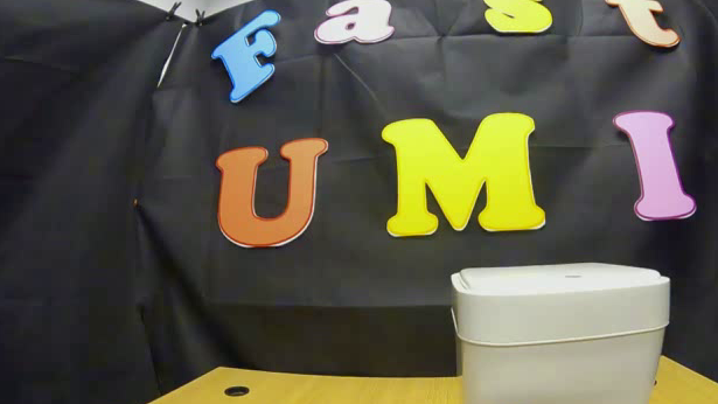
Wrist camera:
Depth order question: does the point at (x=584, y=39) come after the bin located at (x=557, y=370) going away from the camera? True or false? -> true
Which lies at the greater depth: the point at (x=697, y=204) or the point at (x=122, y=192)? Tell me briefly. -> Probably the point at (x=122, y=192).
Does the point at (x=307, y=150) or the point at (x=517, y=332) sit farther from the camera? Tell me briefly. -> The point at (x=307, y=150) is the farther one.
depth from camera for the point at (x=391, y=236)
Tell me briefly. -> The point at (x=391, y=236) sits about 78.1 centimeters away.
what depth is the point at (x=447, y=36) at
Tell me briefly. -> That's 87.4 centimeters.
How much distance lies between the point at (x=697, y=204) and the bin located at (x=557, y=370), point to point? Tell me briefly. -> Roughly 73.9 centimeters.
